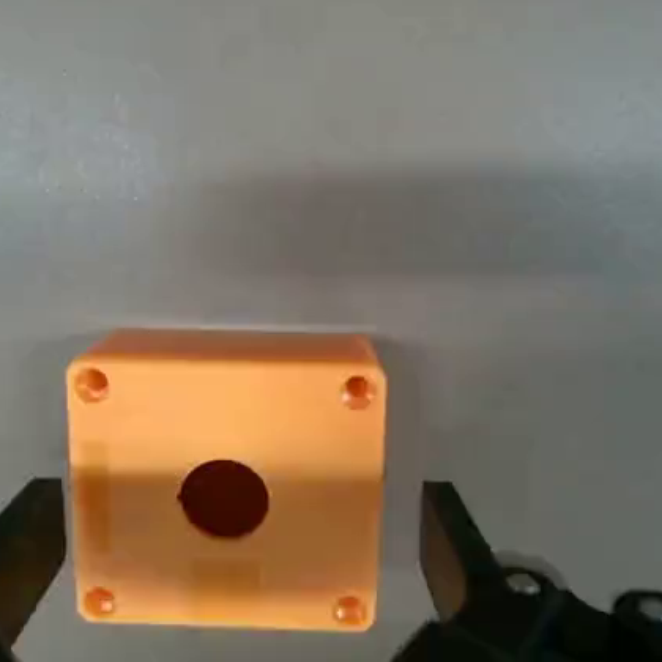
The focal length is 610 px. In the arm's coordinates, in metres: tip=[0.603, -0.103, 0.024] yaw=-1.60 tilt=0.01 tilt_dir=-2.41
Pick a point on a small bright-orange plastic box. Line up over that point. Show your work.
Small bright-orange plastic box: pixel (308, 538)
Spot straight below the gripper: (246, 490)
Gap right in the picture ≈ 0.016 m
Gap up in the picture ≈ -0.011 m
Picture right, in the arm's axes = (cos(yaw), sin(yaw)) = (cos(-1.60), sin(-1.60)) = (-0.029, -1.000)
Picture up, in the arm's axes = (-sin(yaw), cos(yaw)) = (1.000, -0.029)
Move = gap right × picture right + gap up × picture up = 0.016 × (-0.029, -1.000) + (-0.011) × (1.000, -0.029) = (-0.011, -0.016) m
Target = tip + move = (0.603, -0.103) + (-0.011, -0.016) = (0.592, -0.119) m
Length of the move = √((-0.011)² + (-0.016)²) = 0.019 m
Already lined up (within 0.02 m)? 0.019 < 0.02, so yes
